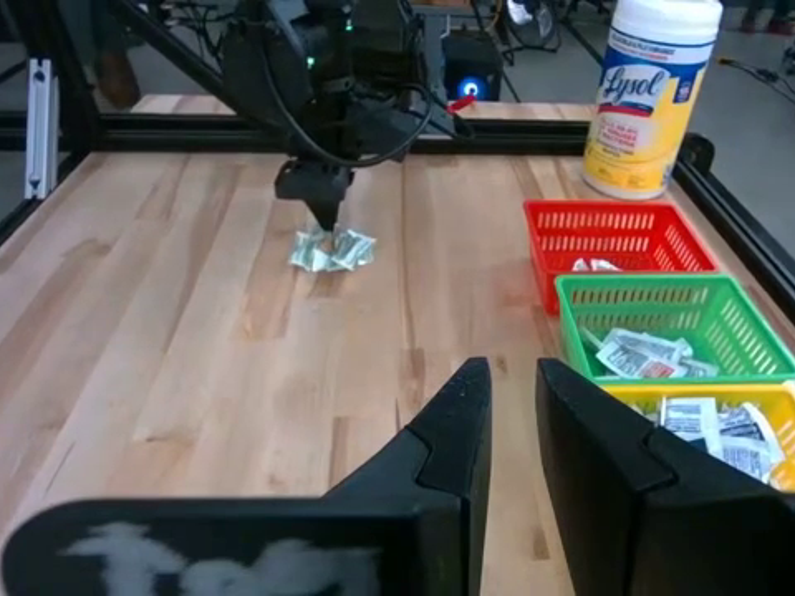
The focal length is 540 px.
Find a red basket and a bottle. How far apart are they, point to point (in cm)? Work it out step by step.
Red basket: pixel (636, 234), depth ~ 54.3 cm
Bottle: pixel (663, 30), depth ~ 52.7 cm
Offset across the image ~ 20.0 cm
Depth offset = 54.3 - 52.7 = 1.6 cm
Straight-line distance = sqrt(offset across the image**2 + depth offset**2) = sqrt(20.0**2 + 1.6**2) = 20.1 cm
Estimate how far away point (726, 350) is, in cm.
43.4
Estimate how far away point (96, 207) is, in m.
0.55
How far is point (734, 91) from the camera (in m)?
3.77
